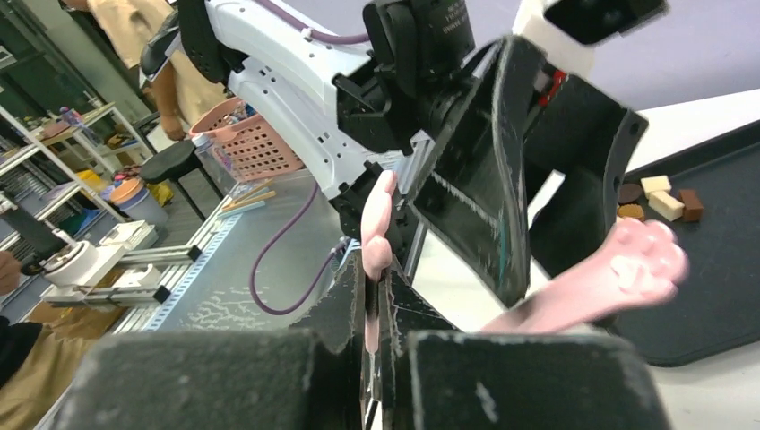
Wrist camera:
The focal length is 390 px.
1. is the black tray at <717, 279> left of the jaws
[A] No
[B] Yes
A
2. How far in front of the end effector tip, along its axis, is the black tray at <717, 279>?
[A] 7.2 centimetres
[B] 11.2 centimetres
B
